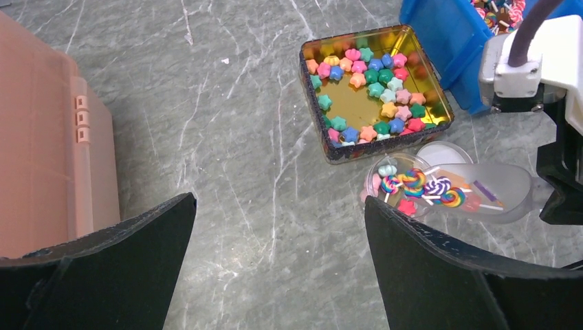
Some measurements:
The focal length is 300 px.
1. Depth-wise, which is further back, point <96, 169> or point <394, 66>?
point <394, 66>
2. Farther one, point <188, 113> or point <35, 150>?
point <188, 113>
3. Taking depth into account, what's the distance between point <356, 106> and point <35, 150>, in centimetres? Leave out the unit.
37.8
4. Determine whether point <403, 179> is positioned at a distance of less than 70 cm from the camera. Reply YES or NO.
YES
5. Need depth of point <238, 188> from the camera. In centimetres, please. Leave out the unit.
40.3
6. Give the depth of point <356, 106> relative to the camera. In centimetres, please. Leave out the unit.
44.2
